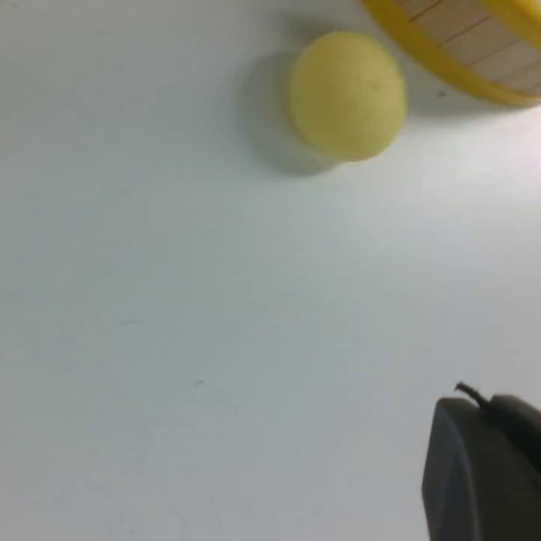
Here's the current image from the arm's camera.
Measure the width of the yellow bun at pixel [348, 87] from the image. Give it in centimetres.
4.9 cm.

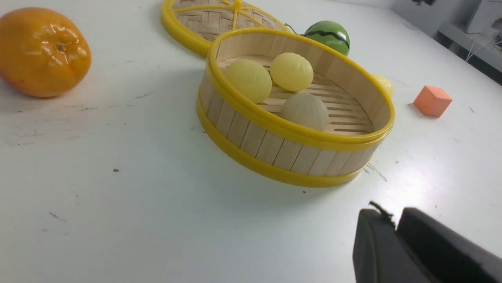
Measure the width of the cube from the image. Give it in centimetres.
4.8 cm.

